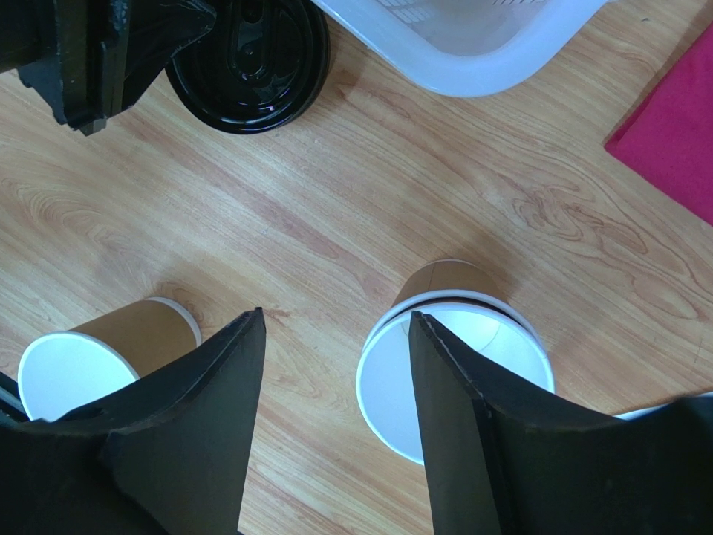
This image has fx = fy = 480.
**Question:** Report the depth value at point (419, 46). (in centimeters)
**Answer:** 17.7 cm.

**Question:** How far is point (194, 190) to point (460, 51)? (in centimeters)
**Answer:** 20.9 cm.

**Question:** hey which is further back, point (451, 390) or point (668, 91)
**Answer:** Point (668, 91).

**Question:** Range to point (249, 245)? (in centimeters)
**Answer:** 32.9 cm.

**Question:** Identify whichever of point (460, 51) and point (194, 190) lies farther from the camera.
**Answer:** Point (194, 190).

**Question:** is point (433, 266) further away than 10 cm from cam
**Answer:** Yes.

